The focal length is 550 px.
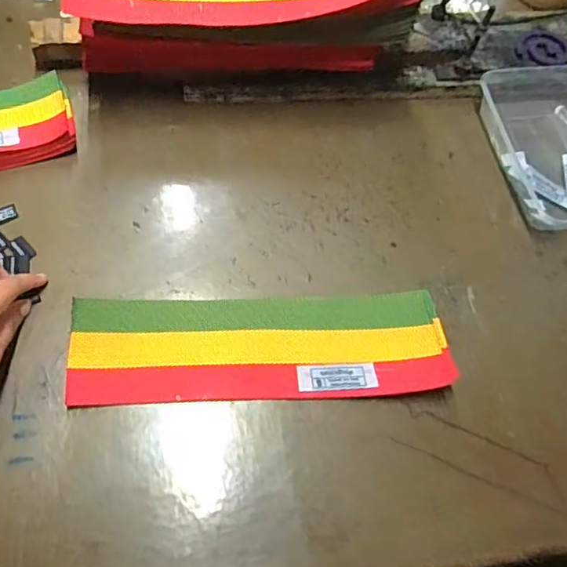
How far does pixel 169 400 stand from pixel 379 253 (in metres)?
0.22

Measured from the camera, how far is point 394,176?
528 mm

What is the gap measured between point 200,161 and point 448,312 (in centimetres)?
25.5

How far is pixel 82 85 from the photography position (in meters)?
0.52

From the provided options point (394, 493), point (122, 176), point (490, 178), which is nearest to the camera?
point (394, 493)

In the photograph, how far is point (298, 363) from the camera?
44.3cm

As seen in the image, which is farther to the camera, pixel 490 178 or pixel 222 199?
pixel 490 178

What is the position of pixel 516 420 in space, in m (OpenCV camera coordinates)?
(0.170, 0.097, 0.453)

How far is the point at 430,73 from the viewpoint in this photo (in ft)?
1.83

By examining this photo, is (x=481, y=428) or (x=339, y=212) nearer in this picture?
(x=481, y=428)

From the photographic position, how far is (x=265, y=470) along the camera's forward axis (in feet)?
1.35

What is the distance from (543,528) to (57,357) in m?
0.37

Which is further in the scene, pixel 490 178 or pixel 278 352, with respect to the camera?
pixel 490 178

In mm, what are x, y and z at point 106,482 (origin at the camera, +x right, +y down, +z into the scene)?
(-127, 137, 393)

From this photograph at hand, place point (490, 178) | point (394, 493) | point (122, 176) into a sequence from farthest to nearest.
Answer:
point (490, 178), point (122, 176), point (394, 493)

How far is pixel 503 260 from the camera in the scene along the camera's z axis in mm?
506

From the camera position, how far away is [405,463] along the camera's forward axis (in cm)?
43.3

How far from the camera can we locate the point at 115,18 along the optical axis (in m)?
0.41

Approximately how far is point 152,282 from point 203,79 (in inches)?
8.22

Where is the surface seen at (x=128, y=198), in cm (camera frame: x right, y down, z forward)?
(-14.4, -7.9, 47.9)

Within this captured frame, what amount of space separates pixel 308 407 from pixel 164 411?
0.354 ft

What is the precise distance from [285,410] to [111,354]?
138mm

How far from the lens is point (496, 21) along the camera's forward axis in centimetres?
61.3
